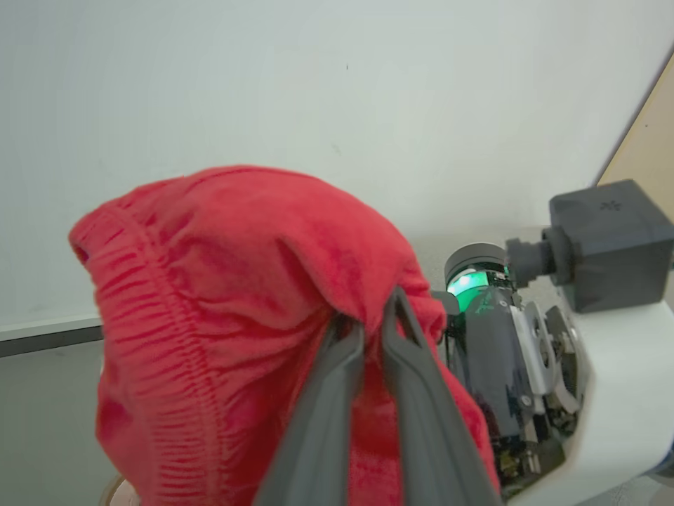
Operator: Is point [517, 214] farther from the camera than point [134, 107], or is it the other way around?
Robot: point [517, 214]
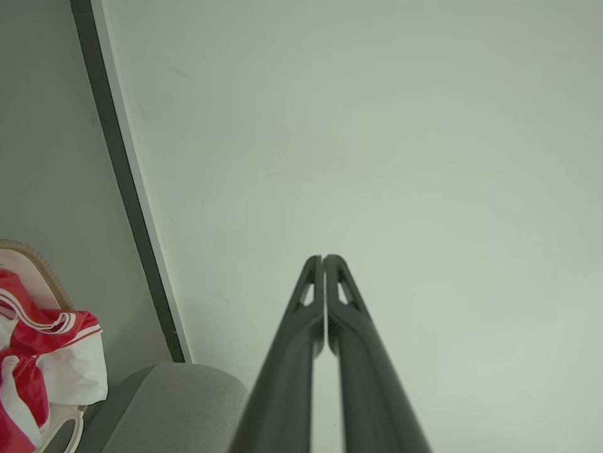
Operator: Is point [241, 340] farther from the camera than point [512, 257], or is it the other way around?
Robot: point [241, 340]
